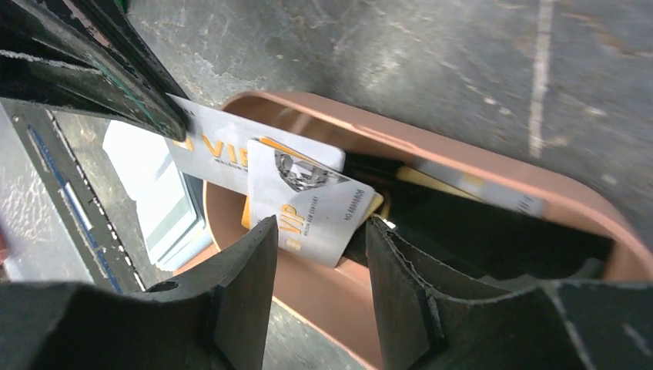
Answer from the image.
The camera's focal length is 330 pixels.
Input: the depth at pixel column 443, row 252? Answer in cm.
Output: 15.0 centimeters
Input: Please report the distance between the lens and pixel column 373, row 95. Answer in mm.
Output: 163 millimeters
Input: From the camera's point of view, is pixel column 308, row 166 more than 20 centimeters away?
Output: no
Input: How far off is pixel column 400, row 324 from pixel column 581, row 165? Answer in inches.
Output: 3.8 inches
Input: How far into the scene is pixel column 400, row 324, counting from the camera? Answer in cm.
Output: 8.3 centimeters
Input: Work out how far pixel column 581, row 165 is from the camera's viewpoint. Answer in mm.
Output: 124 millimeters
